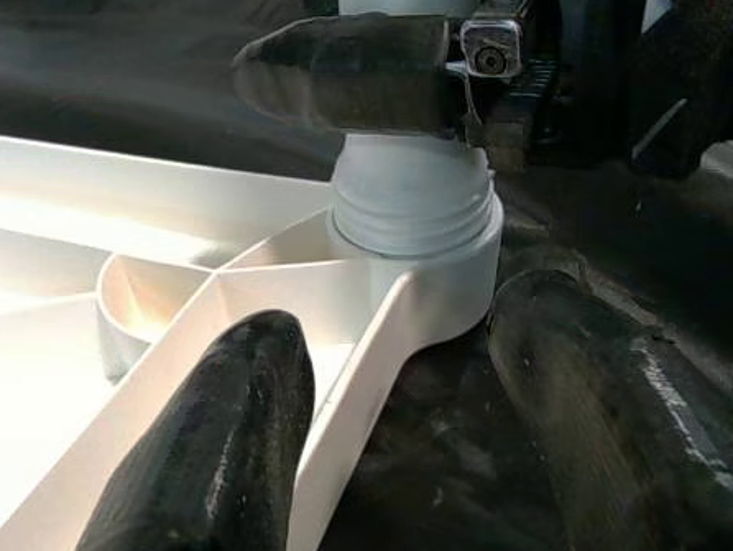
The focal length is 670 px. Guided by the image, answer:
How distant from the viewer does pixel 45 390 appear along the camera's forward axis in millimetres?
194

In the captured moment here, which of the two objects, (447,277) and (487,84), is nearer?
(487,84)

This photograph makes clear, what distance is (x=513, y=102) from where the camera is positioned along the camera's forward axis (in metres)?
0.141

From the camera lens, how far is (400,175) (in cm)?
18.2

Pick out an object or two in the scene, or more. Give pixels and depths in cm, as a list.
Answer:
- collar (413,201): 18.6 cm

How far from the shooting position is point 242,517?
2.44 inches

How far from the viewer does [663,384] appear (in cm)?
6.8

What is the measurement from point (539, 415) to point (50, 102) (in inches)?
13.06

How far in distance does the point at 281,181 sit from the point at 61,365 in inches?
3.45

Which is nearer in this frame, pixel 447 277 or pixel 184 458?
pixel 184 458

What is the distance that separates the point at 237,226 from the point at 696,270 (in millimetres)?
158

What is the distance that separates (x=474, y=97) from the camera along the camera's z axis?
0.471ft

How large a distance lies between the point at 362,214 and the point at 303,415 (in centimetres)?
11.0

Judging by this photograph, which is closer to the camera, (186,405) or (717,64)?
(186,405)

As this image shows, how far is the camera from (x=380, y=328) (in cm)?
17.4

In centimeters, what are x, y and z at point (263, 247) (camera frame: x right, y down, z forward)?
(-3.0, -0.8, 19.6)

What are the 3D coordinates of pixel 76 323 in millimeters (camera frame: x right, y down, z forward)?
(-88, 14, 200)

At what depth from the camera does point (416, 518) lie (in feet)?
0.560
